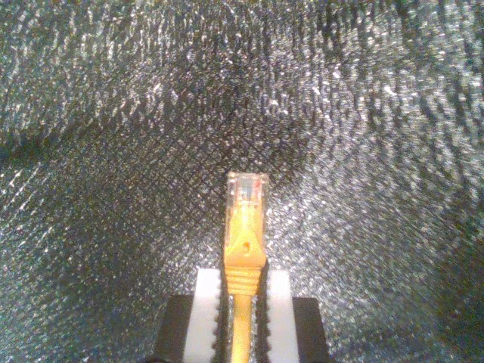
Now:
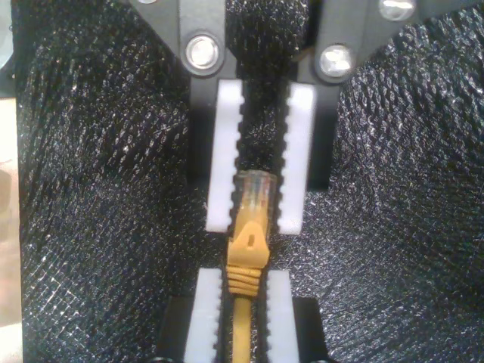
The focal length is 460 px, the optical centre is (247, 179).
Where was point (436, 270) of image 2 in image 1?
[360, 308]
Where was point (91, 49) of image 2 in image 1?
out of view
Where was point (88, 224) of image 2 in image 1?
out of view
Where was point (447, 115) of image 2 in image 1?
[404, 135]
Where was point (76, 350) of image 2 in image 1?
out of view
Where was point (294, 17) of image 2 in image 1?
out of view
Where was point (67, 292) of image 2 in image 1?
out of view
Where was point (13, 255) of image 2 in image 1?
out of view
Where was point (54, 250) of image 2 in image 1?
out of view
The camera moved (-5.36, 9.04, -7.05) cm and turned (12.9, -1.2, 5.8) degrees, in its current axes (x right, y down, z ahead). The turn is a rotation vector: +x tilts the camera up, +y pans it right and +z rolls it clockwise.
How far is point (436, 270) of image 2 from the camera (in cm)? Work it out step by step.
Match in image 1: (360, 308)
Lens distortion: small
Corrected for the turn = (360, 308) rotated by (-12.9, 1.2, -5.8) degrees = (401, 416)
Parallax in y = 416 − 270 = 146 px
Pixels from centre = 416 − 179 = 237 px
Depth = (focal length × move down − pixels from centre × move ahead) ÷ parallax = (460 × 9.04 − 237 × (-7.05)) ÷ 146 = (4158.4 − (-1670.85)) ÷ 146 = 5829.25 ÷ 146 = 39.9 cm
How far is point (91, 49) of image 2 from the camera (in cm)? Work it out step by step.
Match in image 1: out of view, so can't triangulate
Estimated depth ≈ 42.8 cm
